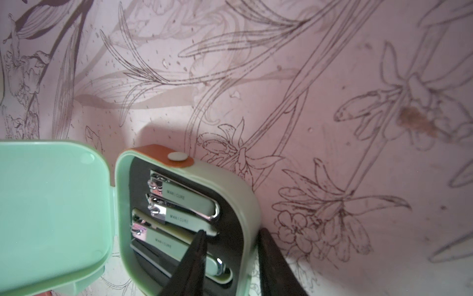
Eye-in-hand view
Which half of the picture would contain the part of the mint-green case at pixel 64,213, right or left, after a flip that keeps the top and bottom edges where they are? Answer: right
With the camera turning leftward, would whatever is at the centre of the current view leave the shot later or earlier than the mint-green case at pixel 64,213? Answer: earlier
